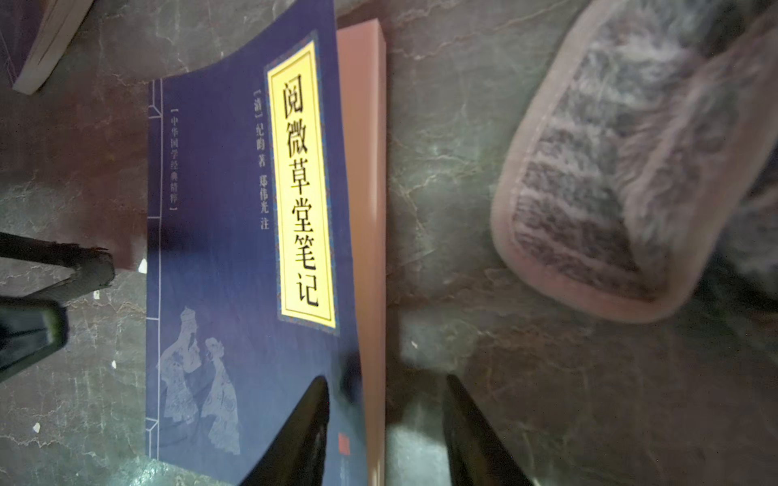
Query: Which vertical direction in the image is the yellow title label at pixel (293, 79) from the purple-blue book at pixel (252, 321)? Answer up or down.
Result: up
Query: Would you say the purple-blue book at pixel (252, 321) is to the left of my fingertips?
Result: yes
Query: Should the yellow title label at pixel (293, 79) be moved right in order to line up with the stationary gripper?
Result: yes
